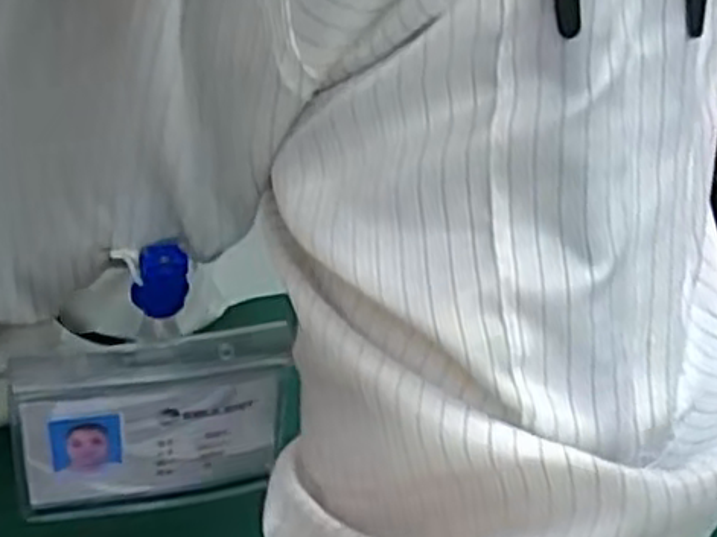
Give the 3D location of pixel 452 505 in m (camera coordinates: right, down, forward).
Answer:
(0.023, 0.058, 0.237)

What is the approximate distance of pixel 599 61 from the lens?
20.1cm

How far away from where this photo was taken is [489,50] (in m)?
0.21

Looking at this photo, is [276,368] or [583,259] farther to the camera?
[276,368]

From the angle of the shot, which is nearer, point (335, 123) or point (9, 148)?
point (335, 123)

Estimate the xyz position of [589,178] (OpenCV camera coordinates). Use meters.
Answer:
(0.049, -0.019, 0.209)

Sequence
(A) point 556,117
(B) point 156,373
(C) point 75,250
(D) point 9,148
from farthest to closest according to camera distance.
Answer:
(B) point 156,373, (C) point 75,250, (D) point 9,148, (A) point 556,117

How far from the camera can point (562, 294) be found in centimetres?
21.5

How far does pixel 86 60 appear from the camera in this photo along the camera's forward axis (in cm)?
23.5

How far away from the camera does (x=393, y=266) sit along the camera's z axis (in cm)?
22.1

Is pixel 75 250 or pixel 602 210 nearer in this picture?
pixel 602 210

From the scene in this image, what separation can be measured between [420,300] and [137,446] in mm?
169

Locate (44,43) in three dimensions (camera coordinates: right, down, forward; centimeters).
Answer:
(-7.6, -5.4, 23.1)

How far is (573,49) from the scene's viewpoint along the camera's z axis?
200mm

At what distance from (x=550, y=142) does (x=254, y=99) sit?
7.3cm

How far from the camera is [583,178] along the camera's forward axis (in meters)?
0.21

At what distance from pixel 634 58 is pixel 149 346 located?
0.610 feet

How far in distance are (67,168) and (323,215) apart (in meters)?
0.08

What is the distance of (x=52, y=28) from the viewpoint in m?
0.23

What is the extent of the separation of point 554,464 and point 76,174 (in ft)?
0.49

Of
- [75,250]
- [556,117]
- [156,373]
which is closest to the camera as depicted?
[556,117]

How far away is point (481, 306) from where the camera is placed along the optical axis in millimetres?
216
